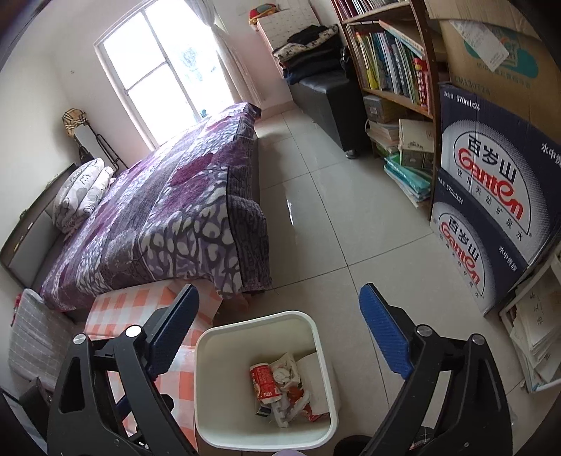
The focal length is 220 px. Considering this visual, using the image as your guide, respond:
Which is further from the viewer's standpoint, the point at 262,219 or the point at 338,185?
the point at 338,185

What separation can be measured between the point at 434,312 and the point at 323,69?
1500 millimetres

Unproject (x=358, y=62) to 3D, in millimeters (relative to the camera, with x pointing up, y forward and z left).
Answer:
(676, 640, -317)

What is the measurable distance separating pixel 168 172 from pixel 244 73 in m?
1.630

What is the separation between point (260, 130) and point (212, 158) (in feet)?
4.651

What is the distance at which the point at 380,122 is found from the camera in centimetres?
74.4

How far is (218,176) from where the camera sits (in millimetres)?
583

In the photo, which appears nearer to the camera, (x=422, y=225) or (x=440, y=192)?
(x=440, y=192)

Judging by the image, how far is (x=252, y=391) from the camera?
16.09 inches

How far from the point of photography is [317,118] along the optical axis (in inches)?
49.62

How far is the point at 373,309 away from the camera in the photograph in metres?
0.093

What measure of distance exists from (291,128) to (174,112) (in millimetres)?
1534

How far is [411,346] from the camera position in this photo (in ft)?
0.204

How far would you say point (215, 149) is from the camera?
0.756 meters

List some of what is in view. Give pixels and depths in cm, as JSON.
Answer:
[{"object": "red wrapper", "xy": [265, 382], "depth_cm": 39.6}]

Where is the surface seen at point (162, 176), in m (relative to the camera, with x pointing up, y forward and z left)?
(0.224, 0.811, 0.509)

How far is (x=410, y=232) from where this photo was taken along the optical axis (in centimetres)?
64.1

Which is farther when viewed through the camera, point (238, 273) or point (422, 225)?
point (422, 225)
